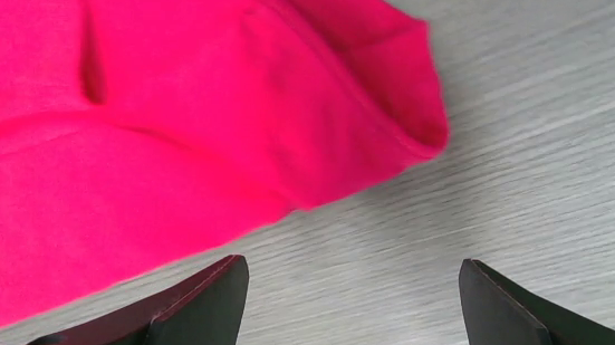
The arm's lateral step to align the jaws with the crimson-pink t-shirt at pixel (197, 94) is 66 mm to the left.
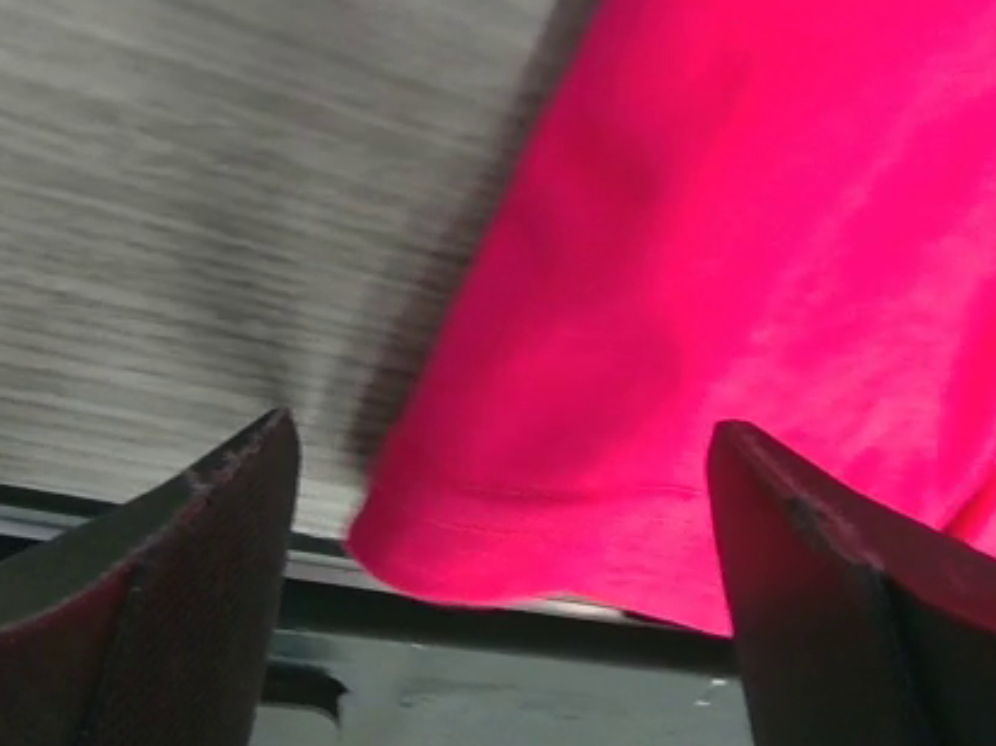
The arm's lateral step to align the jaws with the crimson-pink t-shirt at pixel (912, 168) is 66 mm to the right.
